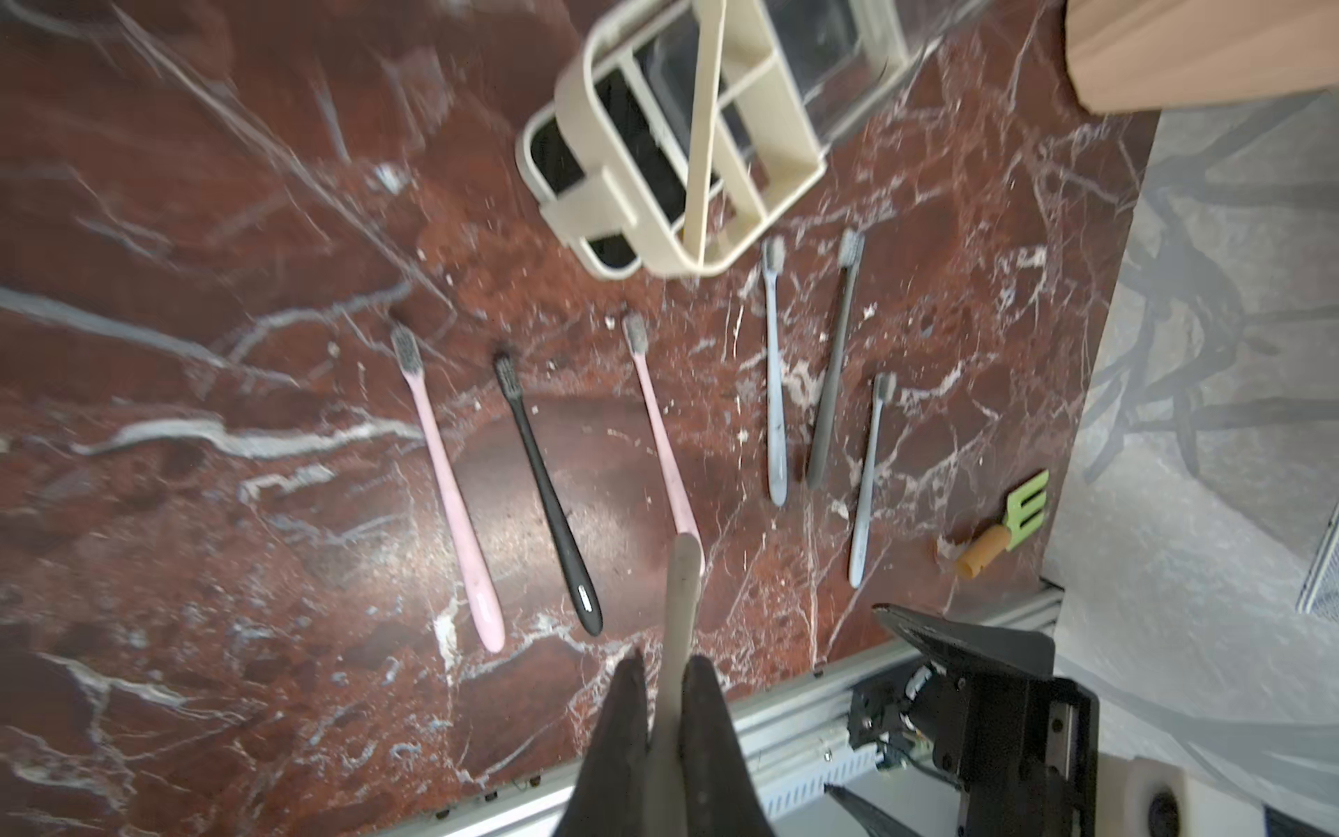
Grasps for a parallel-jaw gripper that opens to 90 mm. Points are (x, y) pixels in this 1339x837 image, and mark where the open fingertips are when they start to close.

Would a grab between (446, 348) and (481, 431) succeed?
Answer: No

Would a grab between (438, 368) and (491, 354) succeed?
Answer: No

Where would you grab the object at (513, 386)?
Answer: [[478, 387], [531, 365]]

